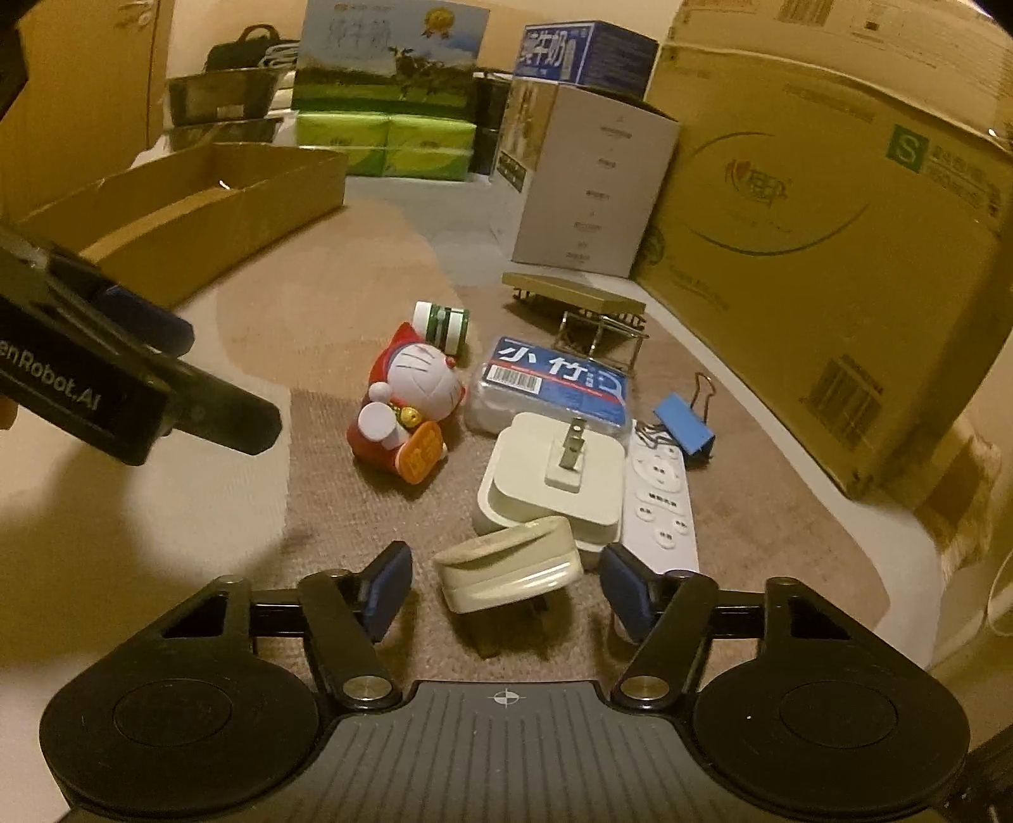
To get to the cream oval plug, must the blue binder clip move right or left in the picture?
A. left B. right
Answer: A
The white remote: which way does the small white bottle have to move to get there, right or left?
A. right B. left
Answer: A
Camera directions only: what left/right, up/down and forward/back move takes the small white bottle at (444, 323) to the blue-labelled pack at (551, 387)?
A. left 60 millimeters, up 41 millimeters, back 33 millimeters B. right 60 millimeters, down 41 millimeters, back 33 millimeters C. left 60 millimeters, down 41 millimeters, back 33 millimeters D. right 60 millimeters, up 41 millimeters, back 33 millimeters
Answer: B
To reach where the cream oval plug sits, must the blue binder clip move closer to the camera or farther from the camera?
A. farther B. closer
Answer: B
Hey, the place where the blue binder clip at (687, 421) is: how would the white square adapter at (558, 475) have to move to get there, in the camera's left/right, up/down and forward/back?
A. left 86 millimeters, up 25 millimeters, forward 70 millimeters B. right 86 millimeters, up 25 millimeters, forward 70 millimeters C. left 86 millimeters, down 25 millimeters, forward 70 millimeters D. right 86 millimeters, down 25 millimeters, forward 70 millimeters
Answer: B
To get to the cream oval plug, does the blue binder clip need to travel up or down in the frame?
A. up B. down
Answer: B
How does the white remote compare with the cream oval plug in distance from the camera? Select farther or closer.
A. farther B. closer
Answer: A
